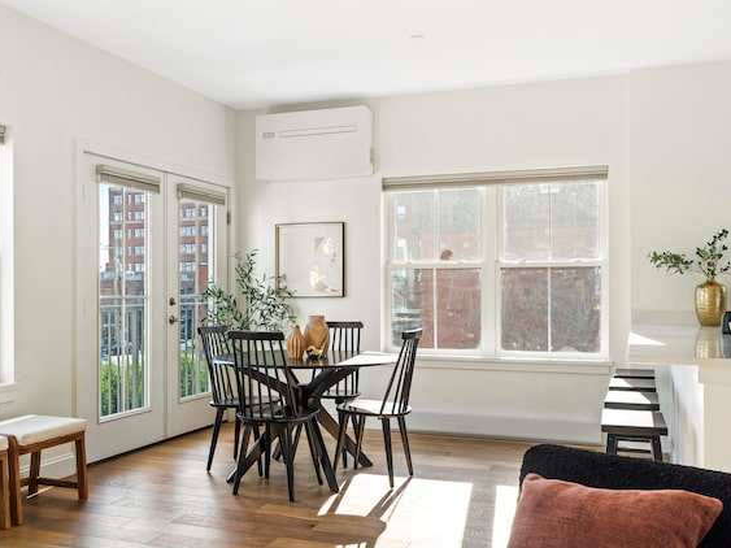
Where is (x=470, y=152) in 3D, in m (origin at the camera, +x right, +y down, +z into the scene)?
(0.82, -0.95, 5.62)

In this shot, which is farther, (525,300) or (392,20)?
(525,300)

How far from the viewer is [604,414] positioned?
3238mm

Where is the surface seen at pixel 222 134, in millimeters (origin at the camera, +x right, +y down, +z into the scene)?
(-1218, -1190, 6092)

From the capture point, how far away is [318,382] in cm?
428

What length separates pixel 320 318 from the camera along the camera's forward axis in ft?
14.7

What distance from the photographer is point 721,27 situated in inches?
171

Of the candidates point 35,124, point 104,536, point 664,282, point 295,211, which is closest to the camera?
point 104,536

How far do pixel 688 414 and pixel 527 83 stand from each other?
10.7ft

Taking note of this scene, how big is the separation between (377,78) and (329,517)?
10.6ft

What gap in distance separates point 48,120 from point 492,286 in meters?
3.35

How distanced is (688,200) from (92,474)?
4345 millimetres

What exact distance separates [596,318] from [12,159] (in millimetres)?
4099

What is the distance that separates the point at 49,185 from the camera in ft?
13.9

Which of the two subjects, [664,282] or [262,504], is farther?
[664,282]

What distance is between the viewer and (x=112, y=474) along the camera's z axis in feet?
14.3

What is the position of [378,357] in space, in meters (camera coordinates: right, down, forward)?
(0.08, 0.51, 4.41)

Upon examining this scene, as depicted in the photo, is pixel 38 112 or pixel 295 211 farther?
pixel 295 211

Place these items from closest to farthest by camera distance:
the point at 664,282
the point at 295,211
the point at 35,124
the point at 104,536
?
the point at 104,536, the point at 35,124, the point at 664,282, the point at 295,211

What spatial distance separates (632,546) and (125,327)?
4.19 metres

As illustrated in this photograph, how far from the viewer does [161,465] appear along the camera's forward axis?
4.60 meters

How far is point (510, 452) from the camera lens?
16.4 feet

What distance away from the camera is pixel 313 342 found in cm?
443
